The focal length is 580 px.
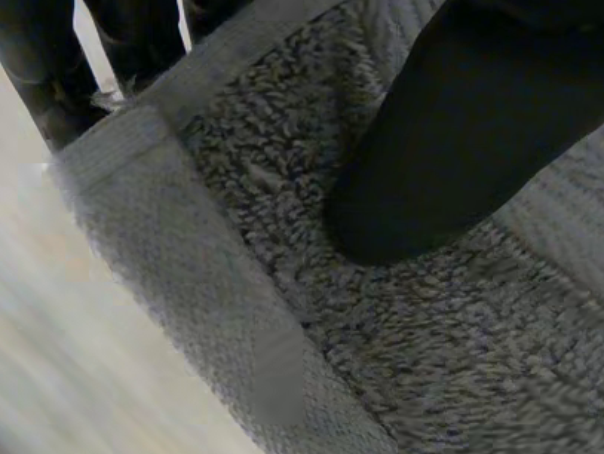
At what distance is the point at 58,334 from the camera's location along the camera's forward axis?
1.727ft

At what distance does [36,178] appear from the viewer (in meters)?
0.53

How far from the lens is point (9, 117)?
20.54 inches

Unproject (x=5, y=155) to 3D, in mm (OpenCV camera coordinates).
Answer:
(-264, -64, 521)

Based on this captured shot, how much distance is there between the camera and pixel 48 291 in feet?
1.72

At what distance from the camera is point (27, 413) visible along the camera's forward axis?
0.52 m

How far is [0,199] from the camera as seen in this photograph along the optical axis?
52.1 centimetres

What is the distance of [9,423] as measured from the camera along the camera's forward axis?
1.705 ft

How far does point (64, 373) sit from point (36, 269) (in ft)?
0.32

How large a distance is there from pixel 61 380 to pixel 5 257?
123 millimetres

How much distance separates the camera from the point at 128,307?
0.54m

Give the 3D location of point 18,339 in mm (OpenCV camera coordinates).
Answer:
(-257, 102, 522)

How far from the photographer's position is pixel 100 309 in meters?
0.53

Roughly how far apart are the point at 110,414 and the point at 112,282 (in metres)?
0.12

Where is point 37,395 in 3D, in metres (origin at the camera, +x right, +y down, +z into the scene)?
(-0.242, 0.155, 0.524)
